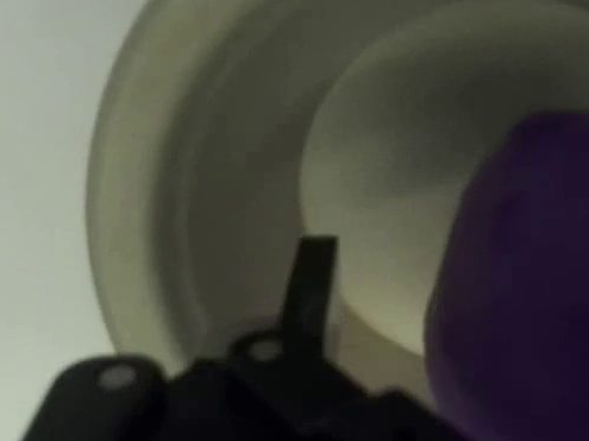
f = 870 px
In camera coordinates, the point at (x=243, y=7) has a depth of 6 inches.
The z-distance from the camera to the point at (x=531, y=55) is 7 inches.
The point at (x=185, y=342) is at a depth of 7 inches.
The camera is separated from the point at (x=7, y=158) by 8 inches.
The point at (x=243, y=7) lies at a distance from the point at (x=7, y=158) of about 3 inches.
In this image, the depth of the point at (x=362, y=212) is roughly 8 inches.
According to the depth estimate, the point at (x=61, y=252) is 9 inches from the camera.
